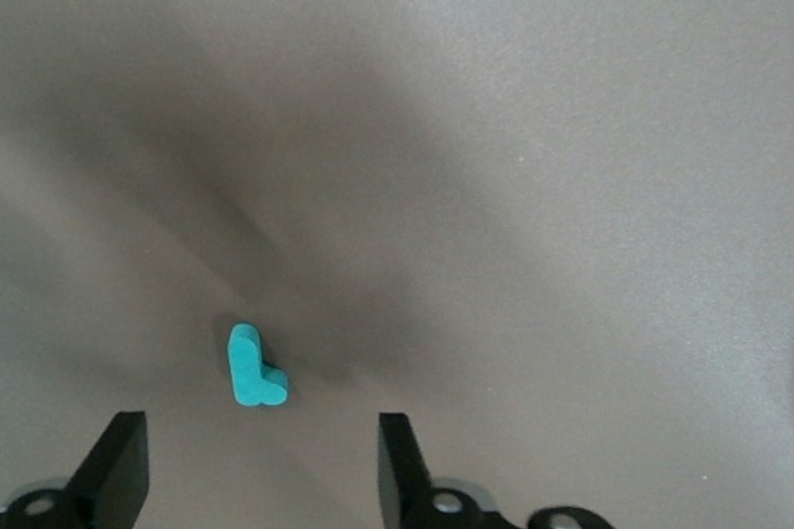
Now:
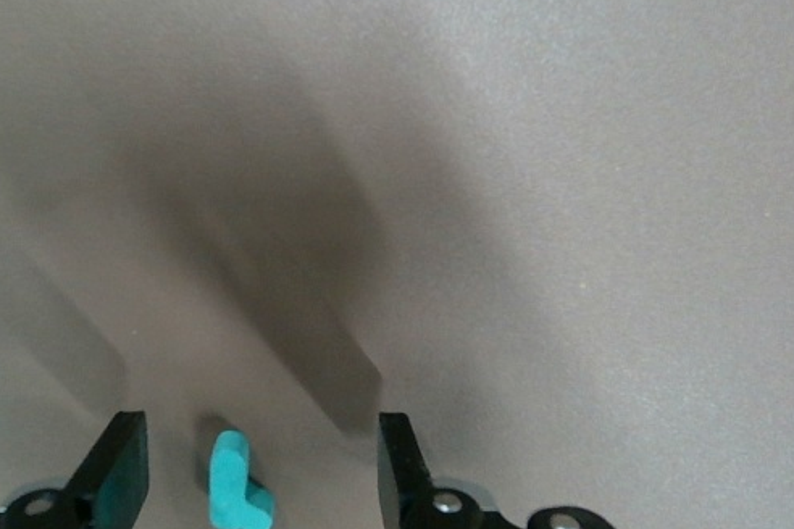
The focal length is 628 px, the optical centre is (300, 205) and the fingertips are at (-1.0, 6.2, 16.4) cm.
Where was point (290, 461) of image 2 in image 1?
[298, 343]
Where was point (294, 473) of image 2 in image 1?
[302, 353]
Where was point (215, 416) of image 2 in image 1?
[228, 314]
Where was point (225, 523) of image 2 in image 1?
[247, 398]
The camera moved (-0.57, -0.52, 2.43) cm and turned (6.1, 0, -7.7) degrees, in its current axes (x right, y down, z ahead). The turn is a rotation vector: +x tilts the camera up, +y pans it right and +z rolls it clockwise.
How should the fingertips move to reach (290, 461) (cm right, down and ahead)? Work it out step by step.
In image 1: (298, 343)
Lens distortion: small
Corrected for the turn = (298, 343) rotated by (-6.1, 0, 7.7) degrees = (274, 413)
Shift in y = 413 − 461 = -48 px
Pixels from centre = 413 − 205 = 208 px
Depth = (focal length × move down − pixels from centre × move ahead) ÷ shift = (628 × (-0.52) − 208 × 2.43) ÷ (-48) = (-326.56 − 505.44) ÷ (-48) = -832 ÷ (-48) = 17.3 cm
Right of the camera = (x − centre x) × depth ÷ focal length = (290 − 300) × 17.3 ÷ 628 = -0.3 cm
Down from the camera = (y − centre y) × depth ÷ focal length = (461 − 205) × 17.3 ÷ 628 = 7.1 cm
Offset = (right, down, depth) − fingertips = (-0.3, 7.1, 17.3) − (-1.0, 6.2, 16.4) = (0.7, 0.9, 0.9) cm
Between the fingers? maybe
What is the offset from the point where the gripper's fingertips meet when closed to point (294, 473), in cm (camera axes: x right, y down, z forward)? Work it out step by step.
In image 1: (302, 353)
Lens distortion: small
Corrected for the turn = (302, 353) rotated by (-6.1, 0, 7.7) degrees = (277, 424)
Shift in y = 424 − 473 = -49 px
Pixels from centre = 424 − 205 = 219 px
Depth = (focal length × move down − pixels from centre × move ahead) ÷ shift = (628 × (-0.52) − 219 × 2.43) ÷ (-49) = (-326.56 − 532.17) ÷ (-49) = -858.73 ÷ (-49) = 17.5 cm
Right of the camera = (x − centre x) × depth ÷ focal length = (294 − 300) × 17.5 ÷ 628 = -0.2 cm
Down from the camera = (y − centre y) × depth ÷ focal length = (473 − 205) × 17.5 ÷ 628 = 7.5 cm
Offset = (right, down, depth) − fingertips = (-0.2, 7.5, 17.5) − (-1.0, 6.2, 16.4) = (0.8, 1.3, 1.1) cm
Between the fingers? maybe
